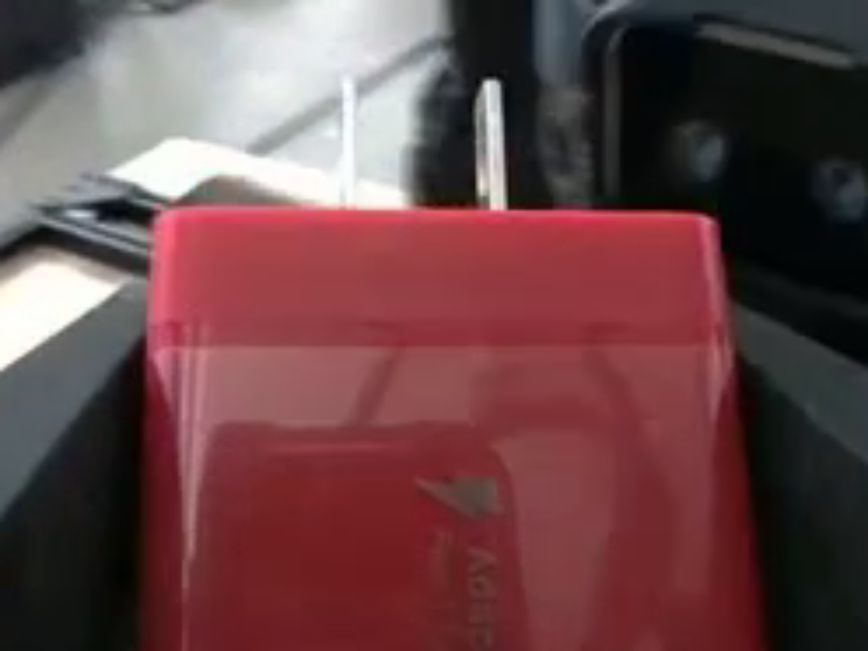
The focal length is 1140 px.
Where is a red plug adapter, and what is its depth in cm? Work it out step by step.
Position in the image: (453, 593)
Endpoints: (145, 497), (747, 497)
Span in pixels = 747 − 145 = 602 px
Actual span ≈ 4.4 cm
Depth = focal length × actual span ÷ span in pixels = 1140 × 4.4 ÷ 602 = 8.3 cm
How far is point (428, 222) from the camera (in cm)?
8.8
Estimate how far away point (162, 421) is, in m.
0.083
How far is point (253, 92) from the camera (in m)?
3.302
